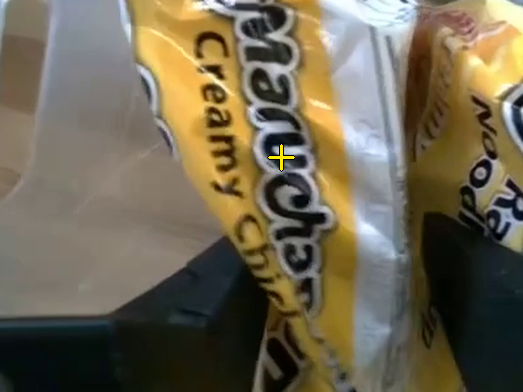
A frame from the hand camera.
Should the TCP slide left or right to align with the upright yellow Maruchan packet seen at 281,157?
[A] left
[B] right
A
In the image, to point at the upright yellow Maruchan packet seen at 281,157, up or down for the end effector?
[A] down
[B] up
B
